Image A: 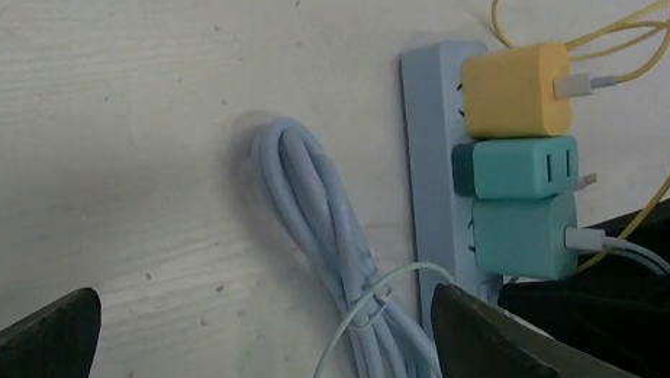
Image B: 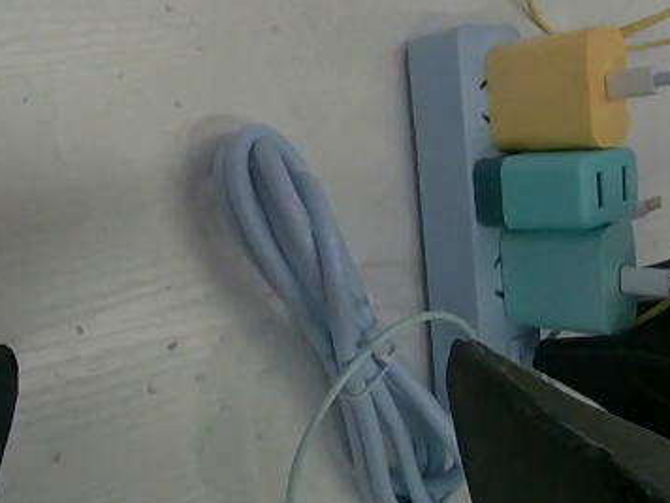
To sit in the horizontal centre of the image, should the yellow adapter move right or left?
left
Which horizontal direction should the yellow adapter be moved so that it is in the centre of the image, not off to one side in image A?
left
